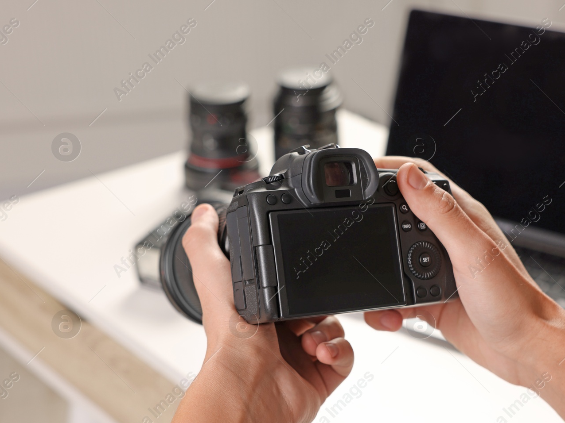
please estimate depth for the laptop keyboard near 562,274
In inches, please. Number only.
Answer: 30
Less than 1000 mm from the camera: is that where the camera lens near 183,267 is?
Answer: yes
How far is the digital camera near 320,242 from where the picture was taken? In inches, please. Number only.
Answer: 22
